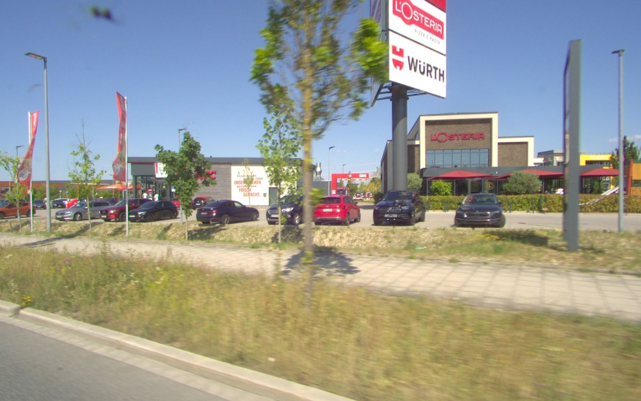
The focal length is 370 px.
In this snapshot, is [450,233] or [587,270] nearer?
[587,270]

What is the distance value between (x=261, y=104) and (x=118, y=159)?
598 inches

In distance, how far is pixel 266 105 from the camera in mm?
4663

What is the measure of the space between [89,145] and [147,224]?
6.18 m

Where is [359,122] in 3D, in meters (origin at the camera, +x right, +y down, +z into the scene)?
(0.47, -0.93, 4.66)

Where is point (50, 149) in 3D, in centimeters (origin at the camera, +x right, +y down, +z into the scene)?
(-1136, -207, 1520)

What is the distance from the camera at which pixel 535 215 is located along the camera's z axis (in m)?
24.5

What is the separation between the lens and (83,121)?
20.1m

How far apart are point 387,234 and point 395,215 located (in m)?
1.88

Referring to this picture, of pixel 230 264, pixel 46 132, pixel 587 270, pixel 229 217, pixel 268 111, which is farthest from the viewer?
pixel 229 217

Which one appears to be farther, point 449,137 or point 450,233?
point 449,137

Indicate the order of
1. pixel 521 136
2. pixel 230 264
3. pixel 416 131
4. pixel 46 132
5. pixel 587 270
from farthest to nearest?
pixel 416 131, pixel 521 136, pixel 46 132, pixel 230 264, pixel 587 270

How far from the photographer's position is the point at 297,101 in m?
4.14

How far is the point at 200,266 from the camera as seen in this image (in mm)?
6819

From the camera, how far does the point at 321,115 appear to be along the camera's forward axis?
4249 millimetres

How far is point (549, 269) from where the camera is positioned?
7022 mm

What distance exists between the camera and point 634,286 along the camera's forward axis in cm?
582

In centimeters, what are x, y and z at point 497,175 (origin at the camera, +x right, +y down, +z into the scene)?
(1695, -229, 3677)

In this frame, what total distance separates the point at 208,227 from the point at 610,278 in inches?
753

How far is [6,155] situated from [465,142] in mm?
40304

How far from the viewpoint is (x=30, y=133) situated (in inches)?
814

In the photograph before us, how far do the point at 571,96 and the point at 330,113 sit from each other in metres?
6.68

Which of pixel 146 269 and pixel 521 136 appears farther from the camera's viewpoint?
pixel 521 136
